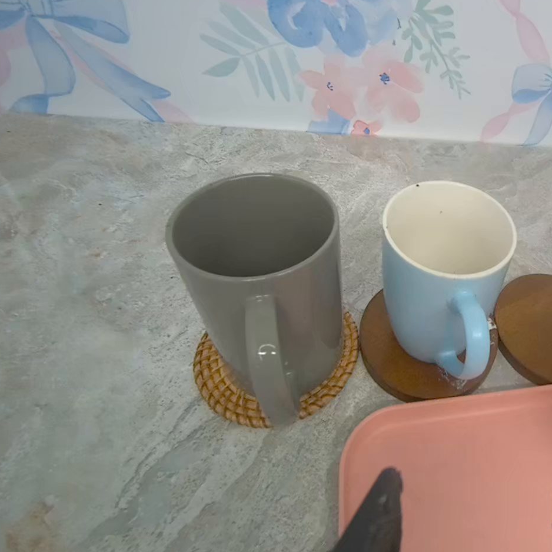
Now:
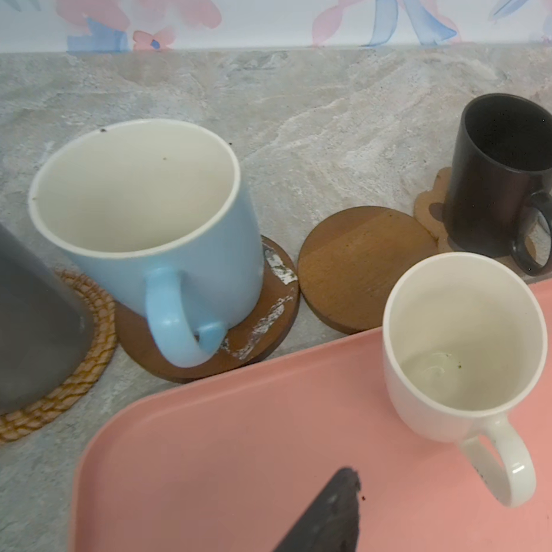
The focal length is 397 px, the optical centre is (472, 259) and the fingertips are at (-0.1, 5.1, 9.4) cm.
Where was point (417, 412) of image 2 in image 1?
out of view
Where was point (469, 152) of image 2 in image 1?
out of view
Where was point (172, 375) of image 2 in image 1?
[402, 393]
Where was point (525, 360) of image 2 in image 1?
out of view
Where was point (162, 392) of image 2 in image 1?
[401, 405]
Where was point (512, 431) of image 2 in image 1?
out of view
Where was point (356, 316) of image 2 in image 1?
[548, 368]
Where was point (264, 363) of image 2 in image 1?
[482, 395]
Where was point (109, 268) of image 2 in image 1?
[434, 284]
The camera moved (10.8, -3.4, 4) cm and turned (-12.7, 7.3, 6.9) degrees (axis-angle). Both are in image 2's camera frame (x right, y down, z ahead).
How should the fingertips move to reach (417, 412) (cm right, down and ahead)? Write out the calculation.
Same point in image 1: out of view, so can't triangulate
Depth ≈ 19.0 cm
Right of the camera ≈ -2.6 cm
Down from the camera ≈ 6.8 cm
Offset = (right, down, depth) - fingertips = (-2.6, 6.8, 19.0) - (-0.1, 5.1, 9.4) = (-2.5, 1.7, 9.6) cm
Would the fingertips close on that exact spot? no
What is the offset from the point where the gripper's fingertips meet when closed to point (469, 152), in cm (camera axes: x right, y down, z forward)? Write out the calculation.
Same point in image 1: out of view, so can't triangulate
Depth ≈ 27.5 cm
Right of the camera ≈ -0.2 cm
Down from the camera ≈ -7.0 cm
Offset = (right, down, depth) - fingertips = (-0.2, -7.0, 27.5) - (-0.1, 5.1, 9.4) = (-0.1, -12.1, 18.1) cm
Would the fingertips close on that exact spot? no
